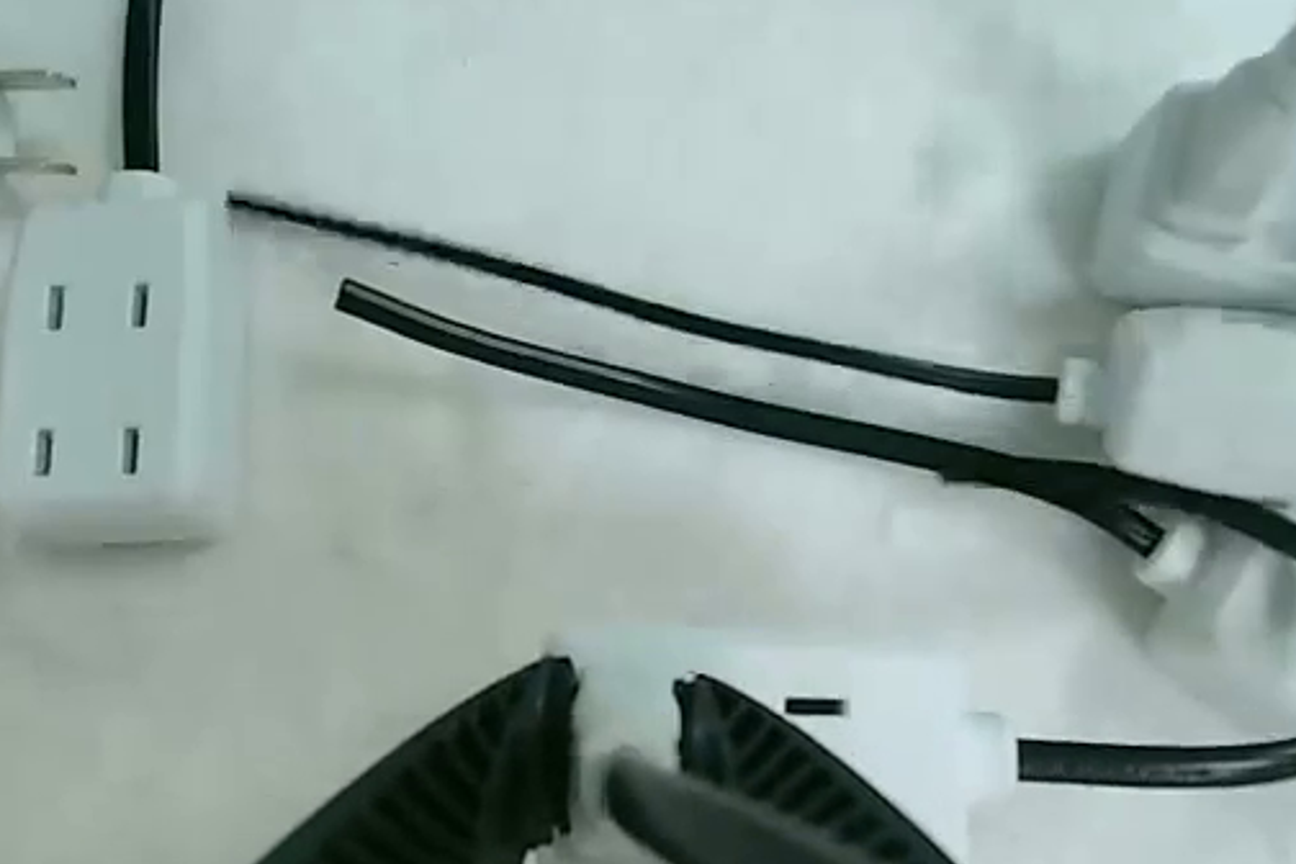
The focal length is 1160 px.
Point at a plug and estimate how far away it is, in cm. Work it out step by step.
Position in the image: (122, 369)
Endpoints: (112, 540), (133, 173)
Span in the image = √((133 - 112)² + (540 - 173)²) = 368 px
Real span ≈ 5.5 cm
Distance from the camera = focal length × real span / span in the image = 1160 × 5.5 / 368 = 17.3 cm
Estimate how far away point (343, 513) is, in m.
0.18
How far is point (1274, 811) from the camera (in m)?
0.18
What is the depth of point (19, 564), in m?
0.17
